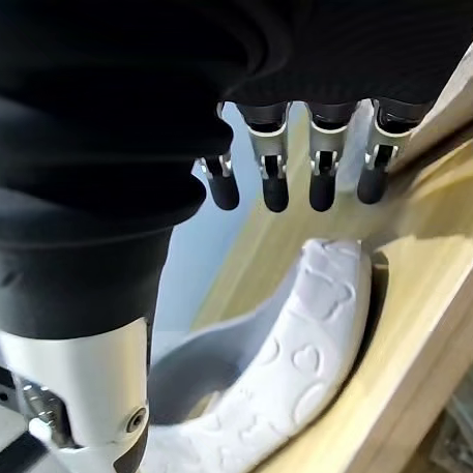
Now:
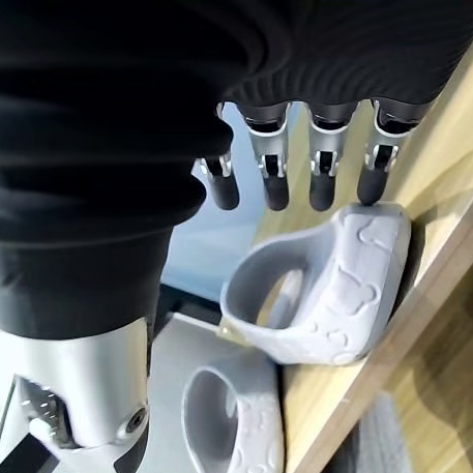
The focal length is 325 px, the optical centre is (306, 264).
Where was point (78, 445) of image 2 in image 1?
on the gripper
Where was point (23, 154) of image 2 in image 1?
on the gripper
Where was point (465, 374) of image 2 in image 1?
out of view
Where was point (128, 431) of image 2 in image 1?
on the gripper
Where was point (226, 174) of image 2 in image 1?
on the gripper
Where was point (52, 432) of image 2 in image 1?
on the gripper
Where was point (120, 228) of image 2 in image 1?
on the gripper
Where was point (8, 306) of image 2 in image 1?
on the gripper
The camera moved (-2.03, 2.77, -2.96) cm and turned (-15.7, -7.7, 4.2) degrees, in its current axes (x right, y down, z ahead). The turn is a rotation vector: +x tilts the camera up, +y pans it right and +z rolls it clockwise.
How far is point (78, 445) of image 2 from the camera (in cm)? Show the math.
In image 1: it moves with the camera, so can't triangulate
Estimated depth ≈ 8.3 cm
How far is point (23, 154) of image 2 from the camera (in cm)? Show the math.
In image 1: it moves with the camera, so can't triangulate
Estimated depth ≈ 4.6 cm
